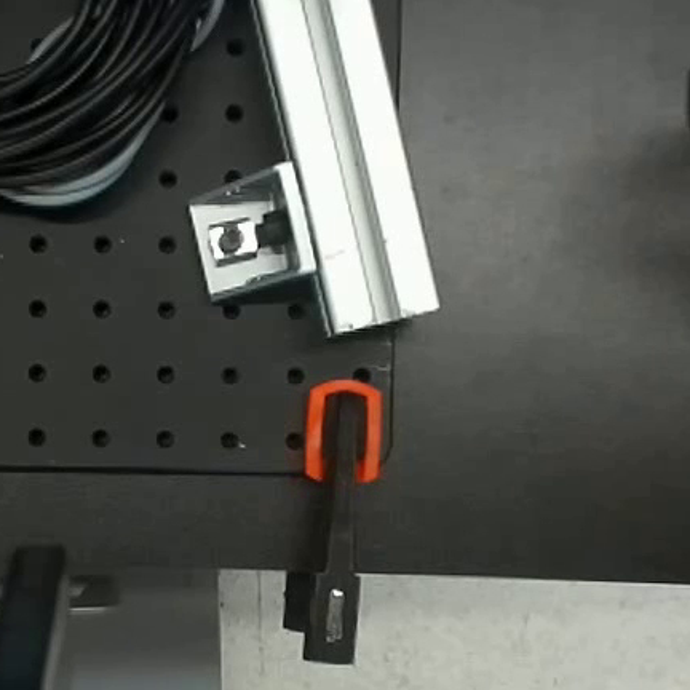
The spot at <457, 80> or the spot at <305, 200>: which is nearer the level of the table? the spot at <457, 80>
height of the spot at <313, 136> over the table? 4.4 centimeters
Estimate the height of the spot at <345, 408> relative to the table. 2.4 centimeters
